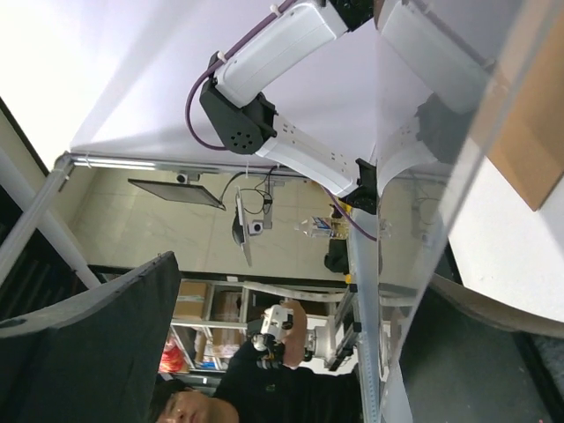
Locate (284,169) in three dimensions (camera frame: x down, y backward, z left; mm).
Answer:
(-140, -1040, -4)

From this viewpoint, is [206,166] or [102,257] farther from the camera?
[102,257]

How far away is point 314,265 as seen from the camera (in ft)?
10.370

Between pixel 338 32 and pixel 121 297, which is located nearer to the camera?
pixel 121 297

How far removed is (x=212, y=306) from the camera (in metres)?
2.950

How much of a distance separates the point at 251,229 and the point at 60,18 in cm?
74.0

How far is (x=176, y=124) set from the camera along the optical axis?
0.946 meters

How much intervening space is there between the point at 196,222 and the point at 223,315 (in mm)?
933

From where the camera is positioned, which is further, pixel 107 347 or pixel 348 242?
pixel 348 242

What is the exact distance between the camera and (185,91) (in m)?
0.860

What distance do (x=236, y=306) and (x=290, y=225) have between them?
942 millimetres

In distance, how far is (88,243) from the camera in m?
3.133

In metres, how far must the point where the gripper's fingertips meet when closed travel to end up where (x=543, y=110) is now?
0.373

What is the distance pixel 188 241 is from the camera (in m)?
3.192

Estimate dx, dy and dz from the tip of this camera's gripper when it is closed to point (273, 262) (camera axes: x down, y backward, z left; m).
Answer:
(0.404, -3.005, 0.084)

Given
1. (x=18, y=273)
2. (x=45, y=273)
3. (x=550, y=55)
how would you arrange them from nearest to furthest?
1. (x=550, y=55)
2. (x=18, y=273)
3. (x=45, y=273)

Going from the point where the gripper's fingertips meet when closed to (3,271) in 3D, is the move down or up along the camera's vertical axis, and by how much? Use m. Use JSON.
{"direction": "down", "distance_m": 0.116}

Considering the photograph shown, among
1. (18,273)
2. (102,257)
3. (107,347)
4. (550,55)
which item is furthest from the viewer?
(102,257)

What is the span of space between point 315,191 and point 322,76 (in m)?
2.833

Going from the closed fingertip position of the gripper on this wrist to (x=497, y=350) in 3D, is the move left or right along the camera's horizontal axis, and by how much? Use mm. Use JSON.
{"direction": "right", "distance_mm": 45}

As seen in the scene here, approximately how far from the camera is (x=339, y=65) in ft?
2.630

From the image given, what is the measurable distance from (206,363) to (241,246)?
2.516 m

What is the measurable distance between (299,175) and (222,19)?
0.468m

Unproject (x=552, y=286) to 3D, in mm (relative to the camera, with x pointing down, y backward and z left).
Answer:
(70, -338, -267)

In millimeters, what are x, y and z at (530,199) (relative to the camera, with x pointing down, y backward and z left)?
(-18, -372, -270)

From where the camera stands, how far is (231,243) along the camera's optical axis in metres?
3.201

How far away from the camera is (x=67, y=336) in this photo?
0.231ft
